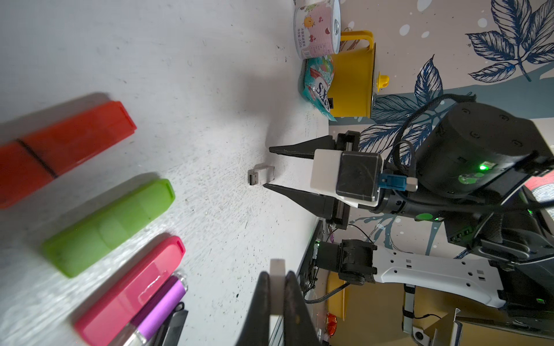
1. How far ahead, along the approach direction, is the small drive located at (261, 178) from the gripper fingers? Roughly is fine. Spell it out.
Fifteen centimetres
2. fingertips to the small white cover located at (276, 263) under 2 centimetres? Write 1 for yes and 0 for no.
1
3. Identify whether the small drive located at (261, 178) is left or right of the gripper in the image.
Left
